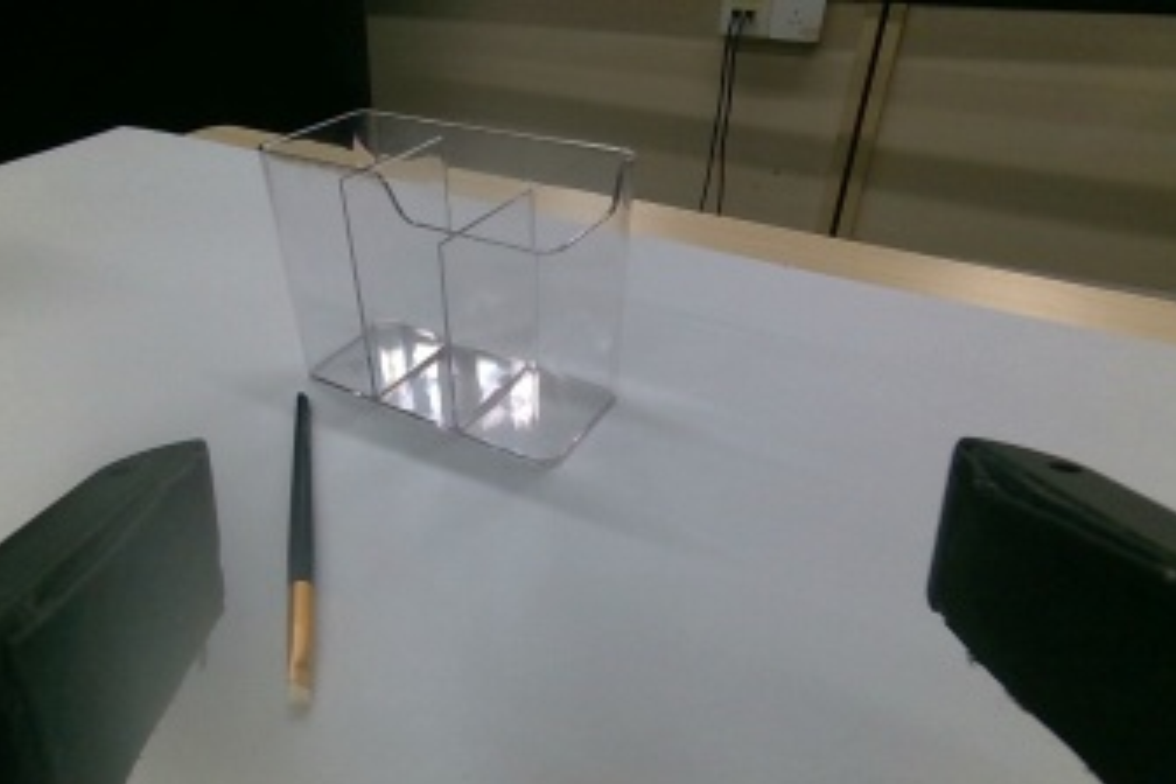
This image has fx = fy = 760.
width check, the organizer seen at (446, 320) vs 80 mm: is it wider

yep

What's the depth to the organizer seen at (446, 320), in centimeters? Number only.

26.7

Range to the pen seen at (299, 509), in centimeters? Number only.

26.1

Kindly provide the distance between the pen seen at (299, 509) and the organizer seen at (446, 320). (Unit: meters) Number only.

0.083

